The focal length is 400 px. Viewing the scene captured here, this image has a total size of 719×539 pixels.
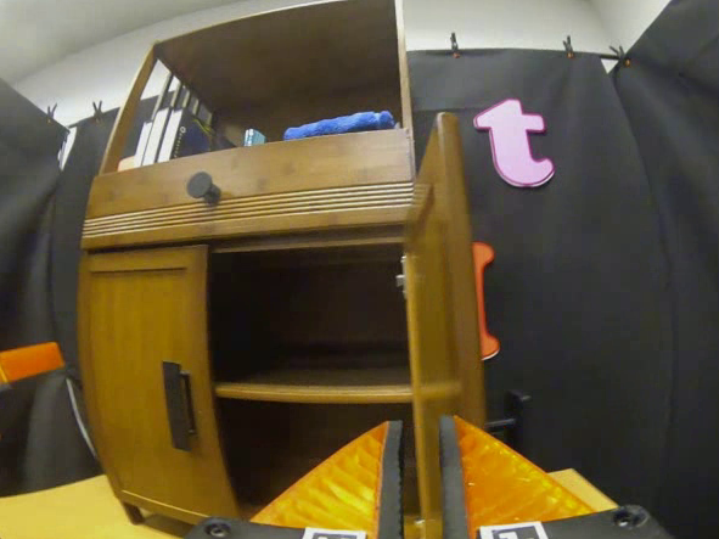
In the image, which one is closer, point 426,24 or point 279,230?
point 279,230

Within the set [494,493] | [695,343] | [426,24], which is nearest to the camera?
[494,493]

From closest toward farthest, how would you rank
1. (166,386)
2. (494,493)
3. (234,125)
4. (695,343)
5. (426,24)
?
(494,493) < (166,386) < (695,343) < (234,125) < (426,24)

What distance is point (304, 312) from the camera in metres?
0.80

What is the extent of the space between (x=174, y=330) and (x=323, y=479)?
0.48 meters

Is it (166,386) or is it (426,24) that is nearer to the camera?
(166,386)

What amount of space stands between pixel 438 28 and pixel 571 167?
3.780ft

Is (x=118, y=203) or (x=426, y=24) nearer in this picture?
(x=118, y=203)

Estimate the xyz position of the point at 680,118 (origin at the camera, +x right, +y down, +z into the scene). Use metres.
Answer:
(0.898, -0.485, 0.748)

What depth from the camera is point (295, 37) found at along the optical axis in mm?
753

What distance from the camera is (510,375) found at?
870mm

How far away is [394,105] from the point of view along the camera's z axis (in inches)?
36.65

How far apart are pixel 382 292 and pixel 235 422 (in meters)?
0.40

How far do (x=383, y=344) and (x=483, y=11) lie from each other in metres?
1.86

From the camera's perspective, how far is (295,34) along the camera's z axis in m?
0.74

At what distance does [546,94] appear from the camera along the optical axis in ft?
3.23

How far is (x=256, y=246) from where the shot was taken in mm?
523

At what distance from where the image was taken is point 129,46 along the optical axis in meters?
1.56

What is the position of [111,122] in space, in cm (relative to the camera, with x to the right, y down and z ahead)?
(-96.1, -60.1, 115.7)

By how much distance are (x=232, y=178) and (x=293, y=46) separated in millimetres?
517

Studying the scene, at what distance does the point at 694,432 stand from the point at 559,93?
119.4cm

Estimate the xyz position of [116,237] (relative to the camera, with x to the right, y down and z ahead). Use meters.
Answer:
(-0.393, -0.051, 0.538)

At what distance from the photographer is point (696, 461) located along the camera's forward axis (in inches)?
23.66
